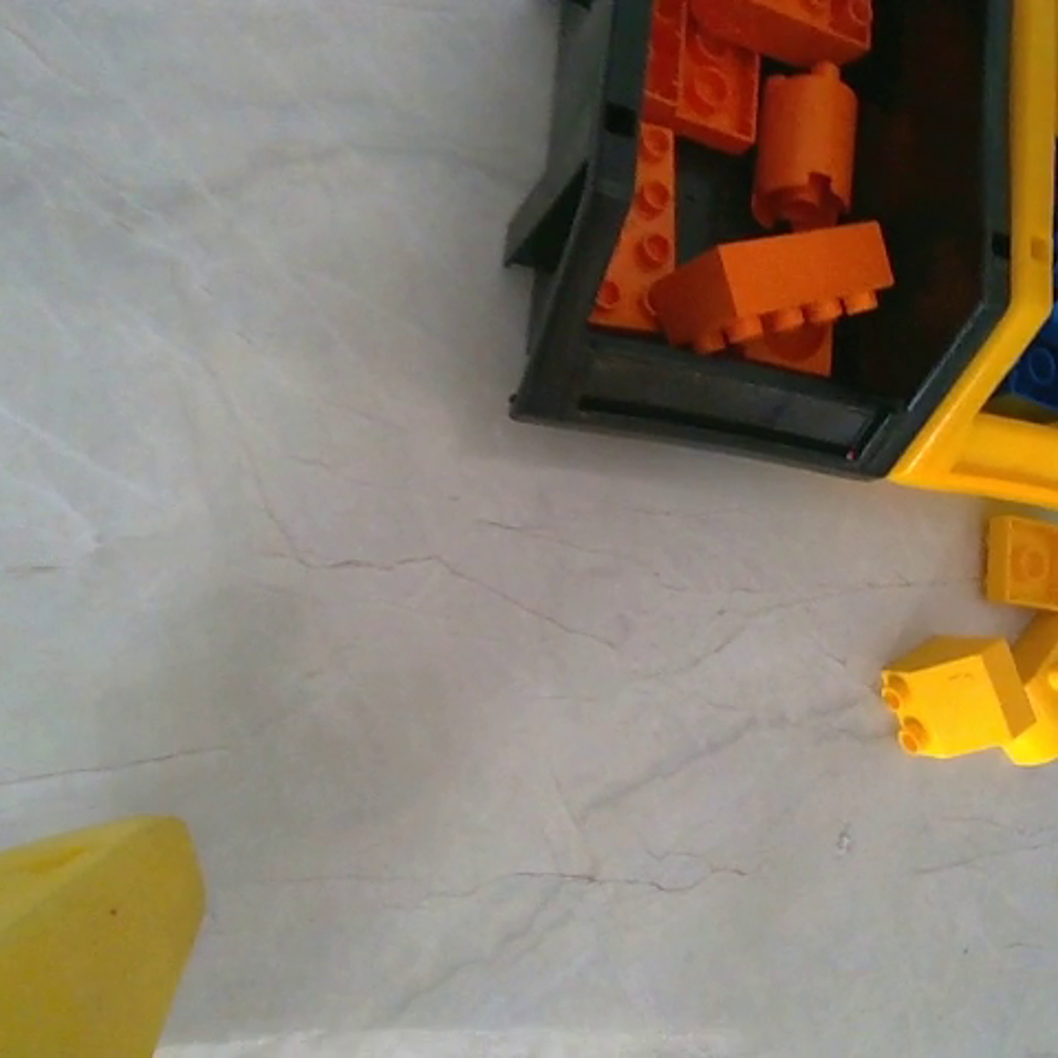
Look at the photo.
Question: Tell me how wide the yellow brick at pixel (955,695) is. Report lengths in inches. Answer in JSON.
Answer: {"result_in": 1.6}

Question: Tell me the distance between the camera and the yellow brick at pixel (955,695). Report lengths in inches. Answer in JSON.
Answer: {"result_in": 11.0}

